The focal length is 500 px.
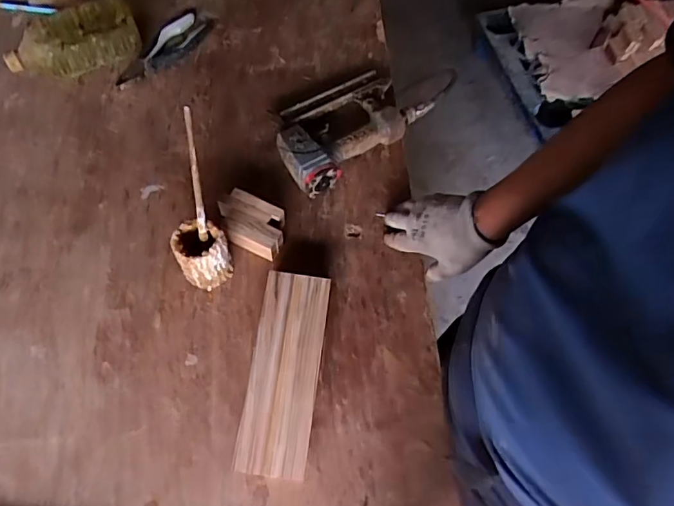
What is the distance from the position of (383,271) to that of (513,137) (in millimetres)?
1279

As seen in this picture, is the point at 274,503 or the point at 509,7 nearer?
the point at 274,503

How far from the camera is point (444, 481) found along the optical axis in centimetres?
61.5

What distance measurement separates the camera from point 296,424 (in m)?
0.597

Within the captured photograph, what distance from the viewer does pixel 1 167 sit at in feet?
2.363

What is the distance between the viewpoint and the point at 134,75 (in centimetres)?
84.8

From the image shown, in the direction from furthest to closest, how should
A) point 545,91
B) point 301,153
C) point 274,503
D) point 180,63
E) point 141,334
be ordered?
point 545,91 → point 180,63 → point 301,153 → point 141,334 → point 274,503

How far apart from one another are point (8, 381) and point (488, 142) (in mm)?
1595

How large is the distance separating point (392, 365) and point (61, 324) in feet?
1.470

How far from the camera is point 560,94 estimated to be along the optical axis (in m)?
1.671

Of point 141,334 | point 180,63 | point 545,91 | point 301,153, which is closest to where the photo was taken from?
point 141,334

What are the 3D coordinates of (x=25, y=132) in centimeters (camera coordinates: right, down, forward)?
(-49.3, -19.0, 76.8)

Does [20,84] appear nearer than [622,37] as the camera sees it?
Yes

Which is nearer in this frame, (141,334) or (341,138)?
(141,334)

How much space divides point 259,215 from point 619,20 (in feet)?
5.315

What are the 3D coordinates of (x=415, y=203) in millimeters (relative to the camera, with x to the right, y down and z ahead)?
(106, -67, 684)

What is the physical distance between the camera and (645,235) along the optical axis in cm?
26.2

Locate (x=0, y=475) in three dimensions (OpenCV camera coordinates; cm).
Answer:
(-39.9, 26.3, 56.9)

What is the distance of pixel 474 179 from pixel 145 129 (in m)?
1.073

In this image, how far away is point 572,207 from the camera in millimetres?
350

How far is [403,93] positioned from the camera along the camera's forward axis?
4.033ft

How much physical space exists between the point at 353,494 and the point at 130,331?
0.357m

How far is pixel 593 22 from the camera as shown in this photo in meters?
1.760
